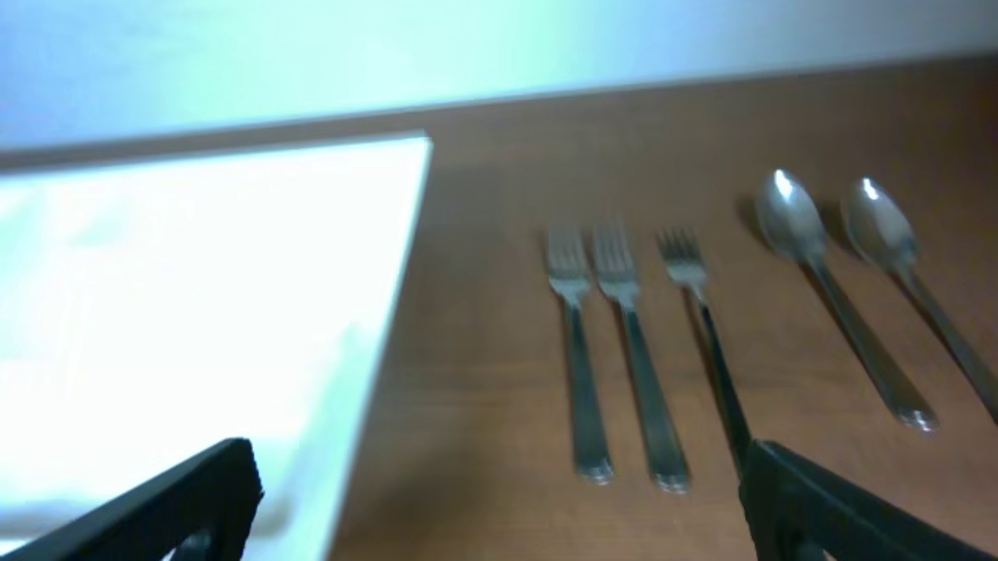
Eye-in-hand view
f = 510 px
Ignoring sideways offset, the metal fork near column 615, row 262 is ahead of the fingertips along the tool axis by 10.1 inches.
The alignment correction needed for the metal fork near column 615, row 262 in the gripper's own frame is 3.3 inches to the right and 2.6 inches down.
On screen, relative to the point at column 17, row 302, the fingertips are lower.
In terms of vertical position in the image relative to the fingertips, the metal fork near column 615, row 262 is further up.
